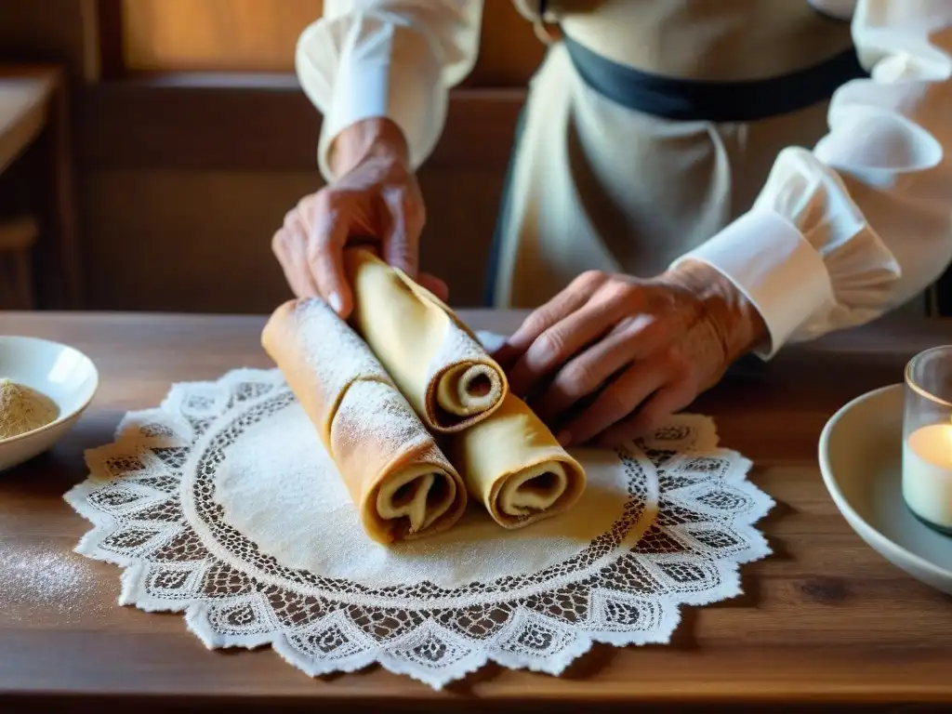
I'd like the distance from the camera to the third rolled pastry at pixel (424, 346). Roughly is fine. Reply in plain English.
It's about 90cm away.
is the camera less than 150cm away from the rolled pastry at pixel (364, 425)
yes
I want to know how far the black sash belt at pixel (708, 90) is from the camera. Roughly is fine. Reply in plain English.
Around 112cm.
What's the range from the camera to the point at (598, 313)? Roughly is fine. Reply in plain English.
The camera is 93cm from the point at (598, 313).
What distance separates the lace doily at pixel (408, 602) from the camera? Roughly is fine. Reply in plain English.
The camera is 78cm from the lace doily at pixel (408, 602).
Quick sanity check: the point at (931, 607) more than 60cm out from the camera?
yes
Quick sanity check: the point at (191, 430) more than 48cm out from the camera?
yes
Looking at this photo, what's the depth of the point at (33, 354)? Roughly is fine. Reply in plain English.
97cm or so.
